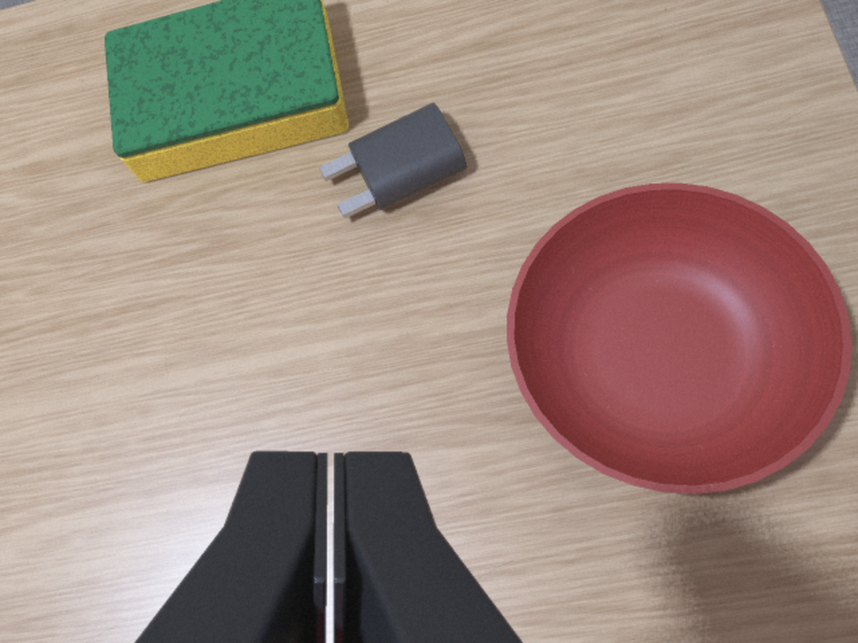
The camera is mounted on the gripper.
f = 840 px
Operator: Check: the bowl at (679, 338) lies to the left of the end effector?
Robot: no
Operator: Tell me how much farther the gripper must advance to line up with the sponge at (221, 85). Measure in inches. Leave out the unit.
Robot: 12.1
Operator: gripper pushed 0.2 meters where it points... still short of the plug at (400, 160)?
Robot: yes
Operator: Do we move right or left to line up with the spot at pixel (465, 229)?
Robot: right
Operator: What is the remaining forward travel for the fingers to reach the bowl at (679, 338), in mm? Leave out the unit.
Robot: 213
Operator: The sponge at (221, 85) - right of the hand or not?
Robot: no
